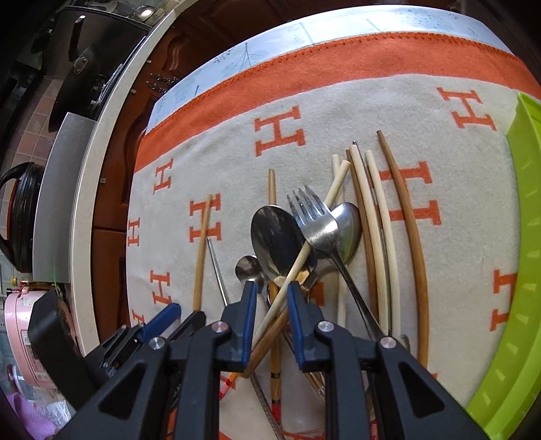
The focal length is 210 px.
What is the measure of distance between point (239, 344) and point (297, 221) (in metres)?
0.080

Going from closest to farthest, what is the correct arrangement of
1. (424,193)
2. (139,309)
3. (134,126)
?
(424,193) < (139,309) < (134,126)

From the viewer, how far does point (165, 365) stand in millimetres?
56

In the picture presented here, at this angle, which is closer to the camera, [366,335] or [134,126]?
[366,335]

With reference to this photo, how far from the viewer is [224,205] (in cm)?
18.4

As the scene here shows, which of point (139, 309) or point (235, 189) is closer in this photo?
point (235, 189)

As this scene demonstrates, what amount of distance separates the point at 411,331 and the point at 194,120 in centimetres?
31.3

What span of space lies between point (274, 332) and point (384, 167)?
136 mm

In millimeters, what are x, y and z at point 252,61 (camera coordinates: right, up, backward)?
(-25, 226, -201)

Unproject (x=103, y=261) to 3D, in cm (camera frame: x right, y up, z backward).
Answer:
(-31.7, -5.2, -29.5)

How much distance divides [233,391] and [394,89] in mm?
312

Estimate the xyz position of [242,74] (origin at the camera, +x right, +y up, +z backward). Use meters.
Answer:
(-0.035, 0.195, -0.197)

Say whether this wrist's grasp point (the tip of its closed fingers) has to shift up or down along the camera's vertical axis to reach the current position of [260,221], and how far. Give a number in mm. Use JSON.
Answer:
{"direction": "up", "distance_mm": 44}

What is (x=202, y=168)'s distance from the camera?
206 mm

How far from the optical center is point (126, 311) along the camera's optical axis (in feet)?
1.072

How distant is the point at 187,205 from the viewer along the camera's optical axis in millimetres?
211

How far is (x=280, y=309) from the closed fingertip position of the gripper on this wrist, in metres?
0.020

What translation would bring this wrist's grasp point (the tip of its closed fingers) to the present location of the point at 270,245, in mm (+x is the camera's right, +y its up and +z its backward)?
(-2, 29, -4)

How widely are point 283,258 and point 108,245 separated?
0.366 metres

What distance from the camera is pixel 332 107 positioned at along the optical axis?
14.2cm

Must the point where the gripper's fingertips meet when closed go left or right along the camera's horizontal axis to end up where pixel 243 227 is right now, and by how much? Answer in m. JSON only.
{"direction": "left", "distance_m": 0.024}

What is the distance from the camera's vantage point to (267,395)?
0.144 meters

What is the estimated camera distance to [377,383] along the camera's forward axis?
51 mm

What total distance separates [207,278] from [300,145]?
0.471 feet

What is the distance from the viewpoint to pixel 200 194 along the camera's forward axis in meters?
0.202

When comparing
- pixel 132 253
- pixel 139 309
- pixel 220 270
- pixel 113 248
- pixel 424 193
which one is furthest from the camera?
pixel 113 248

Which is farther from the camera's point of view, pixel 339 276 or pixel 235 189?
pixel 235 189
